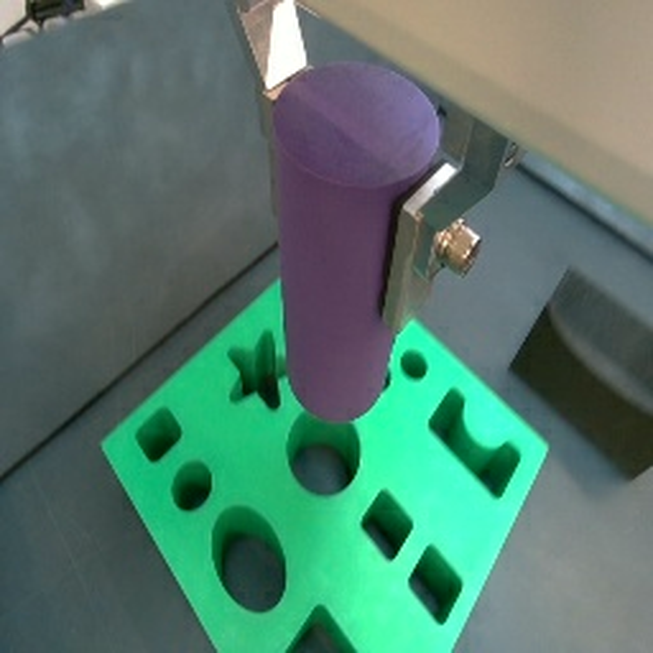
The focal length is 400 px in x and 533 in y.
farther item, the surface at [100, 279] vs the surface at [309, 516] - the surface at [100, 279]
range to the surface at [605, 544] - 31.1 cm
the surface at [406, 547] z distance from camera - 25.5 cm
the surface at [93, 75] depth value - 32.6 cm
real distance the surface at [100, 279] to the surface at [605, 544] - 44.1 cm
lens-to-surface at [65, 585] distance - 27.7 cm
